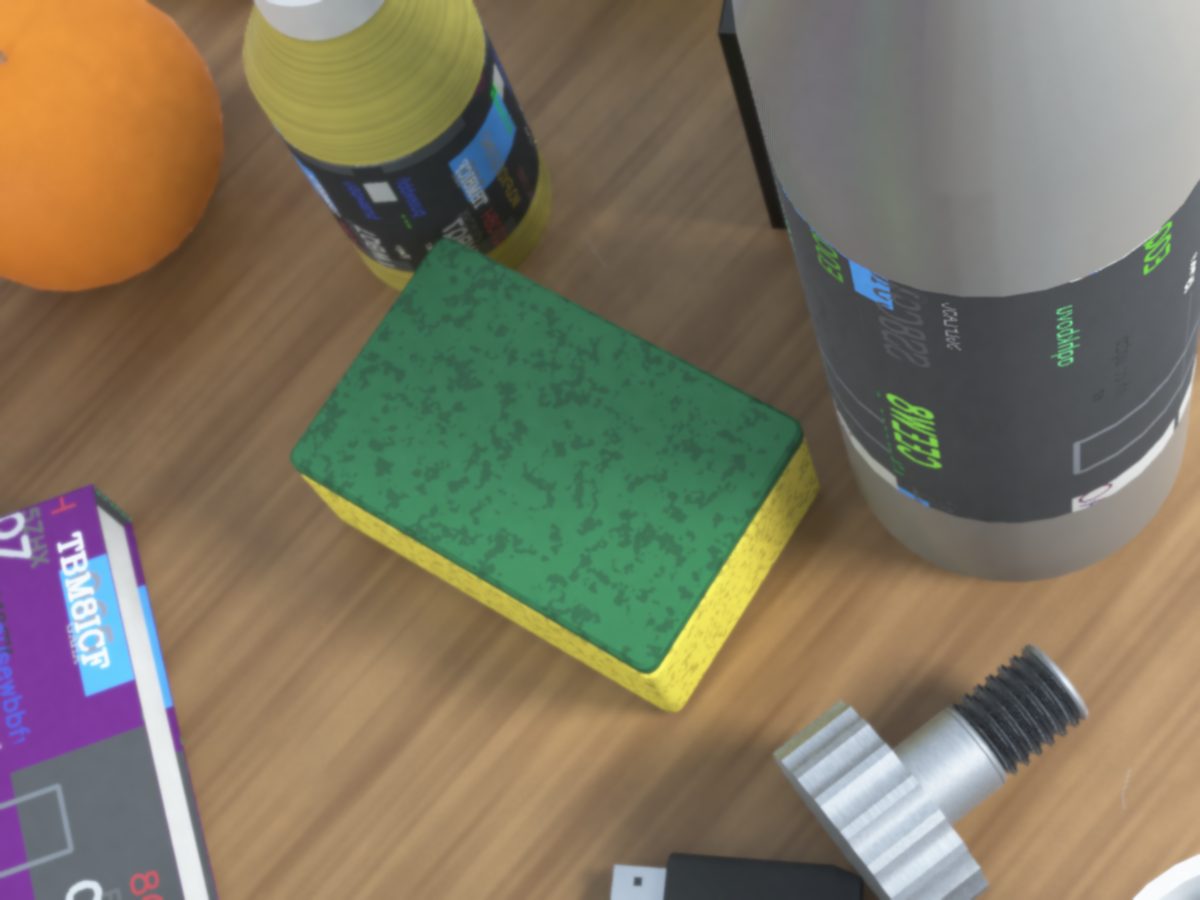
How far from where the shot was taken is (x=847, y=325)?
15.84 inches

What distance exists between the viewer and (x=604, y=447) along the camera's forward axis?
0.489m

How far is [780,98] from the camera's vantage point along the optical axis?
340 mm

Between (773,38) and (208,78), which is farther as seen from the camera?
(208,78)

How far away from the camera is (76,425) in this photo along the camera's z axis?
56.1cm

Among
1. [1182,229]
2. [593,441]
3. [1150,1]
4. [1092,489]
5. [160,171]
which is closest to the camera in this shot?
[1150,1]

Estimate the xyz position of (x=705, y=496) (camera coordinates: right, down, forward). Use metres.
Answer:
(0.022, 0.010, 0.481)

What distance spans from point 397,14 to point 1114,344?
0.549 ft

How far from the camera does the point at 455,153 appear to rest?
1.637ft

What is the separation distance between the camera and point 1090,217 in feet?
1.127

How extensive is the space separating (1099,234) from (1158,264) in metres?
0.029

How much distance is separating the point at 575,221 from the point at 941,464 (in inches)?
5.79

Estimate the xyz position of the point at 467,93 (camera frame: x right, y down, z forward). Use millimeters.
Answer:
(-29, -77, 489)

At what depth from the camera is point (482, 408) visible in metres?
0.498

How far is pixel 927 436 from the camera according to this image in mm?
429

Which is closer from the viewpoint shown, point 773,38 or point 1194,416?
point 773,38

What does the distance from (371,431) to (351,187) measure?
0.177ft
